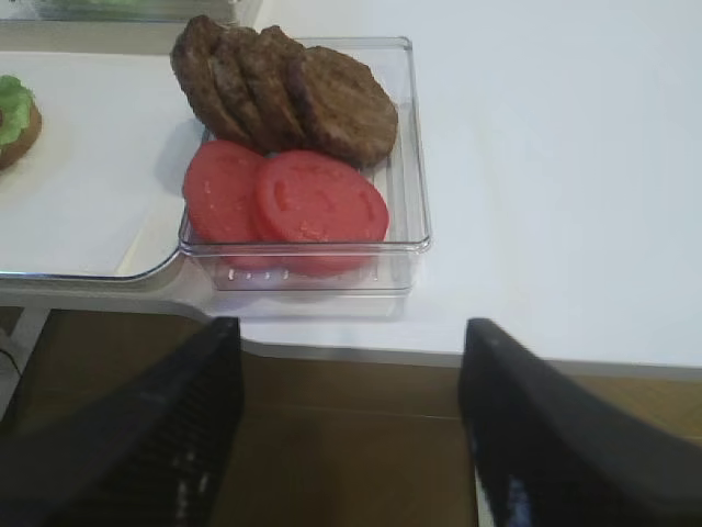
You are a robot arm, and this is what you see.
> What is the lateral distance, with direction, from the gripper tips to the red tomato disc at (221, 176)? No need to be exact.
Left by 7 cm.
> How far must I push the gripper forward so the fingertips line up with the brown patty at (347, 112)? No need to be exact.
Around 26 cm.
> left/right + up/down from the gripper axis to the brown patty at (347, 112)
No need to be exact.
Left by 0 cm and up by 2 cm.
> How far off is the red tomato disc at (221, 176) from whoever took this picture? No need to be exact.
Around 31 cm.
